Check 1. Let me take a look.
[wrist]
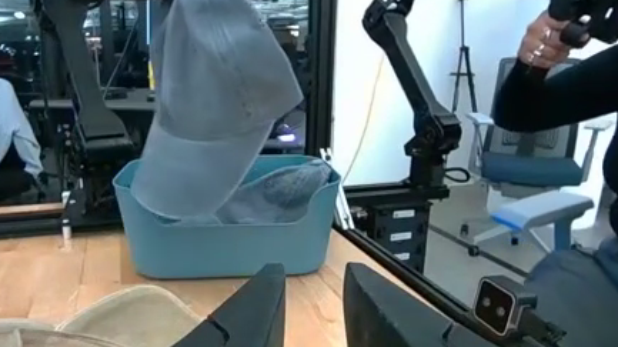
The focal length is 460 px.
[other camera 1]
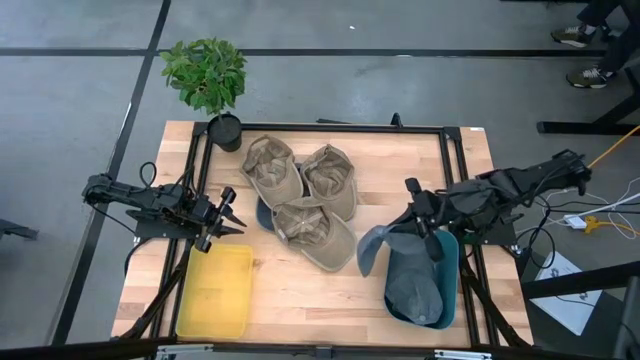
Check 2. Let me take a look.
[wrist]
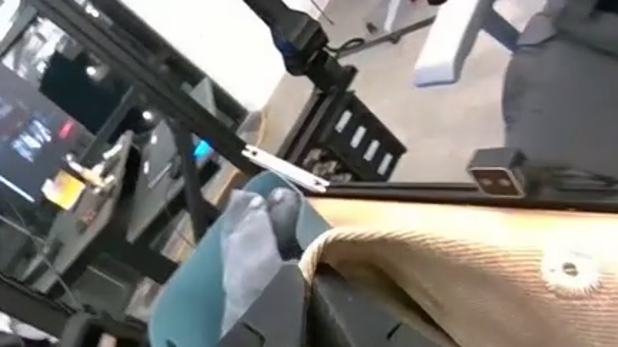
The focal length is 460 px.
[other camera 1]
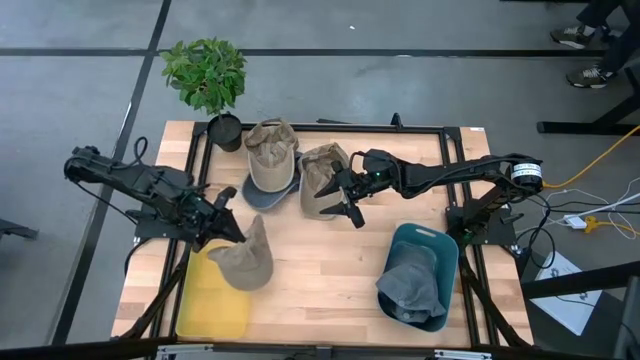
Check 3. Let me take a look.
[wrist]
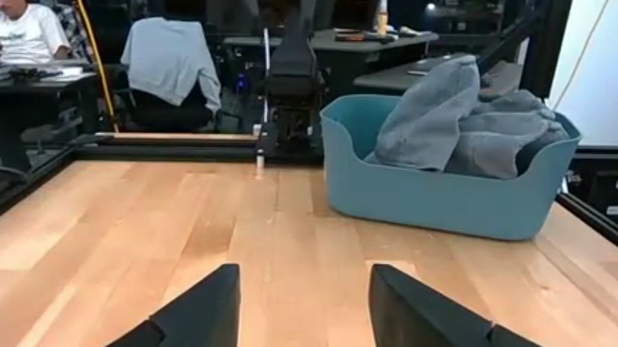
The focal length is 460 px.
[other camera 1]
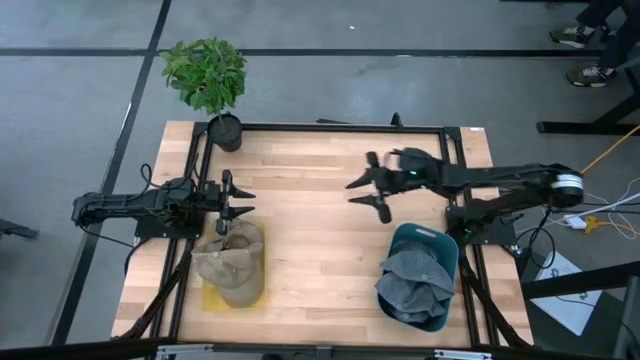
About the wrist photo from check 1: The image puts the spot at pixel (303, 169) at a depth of 60.0cm.
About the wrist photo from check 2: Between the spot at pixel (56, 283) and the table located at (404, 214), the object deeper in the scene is the spot at pixel (56, 283).
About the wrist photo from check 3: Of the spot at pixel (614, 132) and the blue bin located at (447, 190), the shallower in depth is the blue bin located at (447, 190).
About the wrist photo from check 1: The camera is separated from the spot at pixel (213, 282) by 54.0cm.
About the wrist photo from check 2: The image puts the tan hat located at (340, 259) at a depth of 10.7cm.
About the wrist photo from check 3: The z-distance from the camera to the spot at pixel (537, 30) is 70.4cm.
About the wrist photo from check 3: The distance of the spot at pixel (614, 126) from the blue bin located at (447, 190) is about 317.2cm.
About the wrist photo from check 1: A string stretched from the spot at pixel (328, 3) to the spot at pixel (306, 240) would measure 41.3cm.
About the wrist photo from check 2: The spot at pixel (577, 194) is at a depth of 43.8cm.
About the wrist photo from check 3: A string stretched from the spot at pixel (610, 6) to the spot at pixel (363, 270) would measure 318.2cm.
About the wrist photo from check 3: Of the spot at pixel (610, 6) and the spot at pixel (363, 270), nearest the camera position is the spot at pixel (363, 270).
